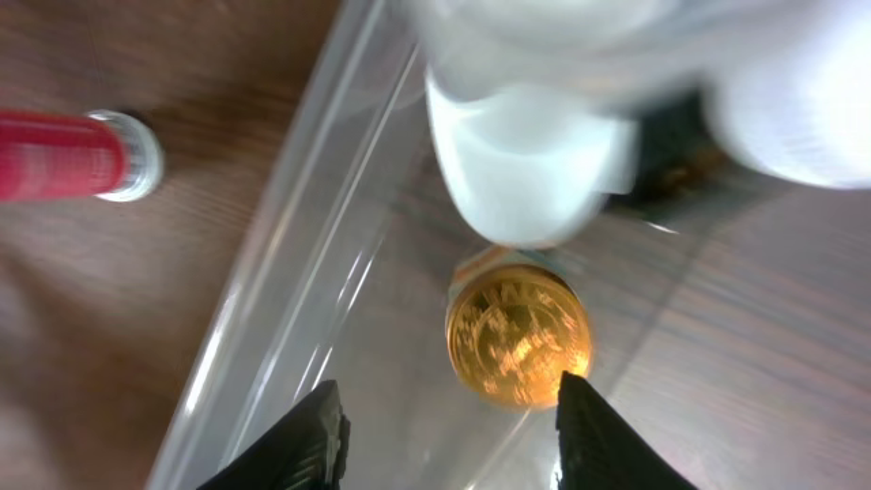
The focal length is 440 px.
Query: How should I move, left or right, to get my gripper in line with the gold-lidded jar @ (519, 327)?
Result: right
Query: How far should I advance the hand so its fingertips are level with the gold-lidded jar @ (519, 327)? A rough figure will do.
Result: 3 cm
